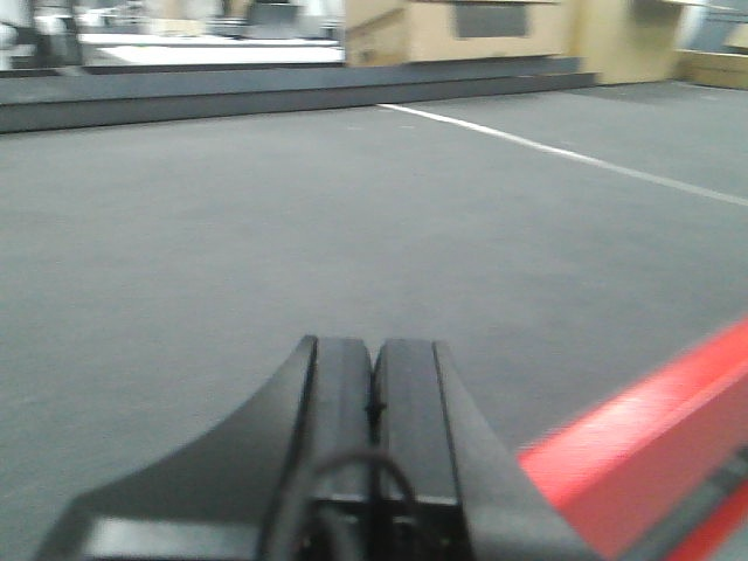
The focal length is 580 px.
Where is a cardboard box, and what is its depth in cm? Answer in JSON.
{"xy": [388, 32], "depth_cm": 131.7}
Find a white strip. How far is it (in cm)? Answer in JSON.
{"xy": [666, 181], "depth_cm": 76.7}
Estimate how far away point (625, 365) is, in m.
0.37
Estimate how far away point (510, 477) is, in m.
0.08
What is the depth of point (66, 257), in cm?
51.2
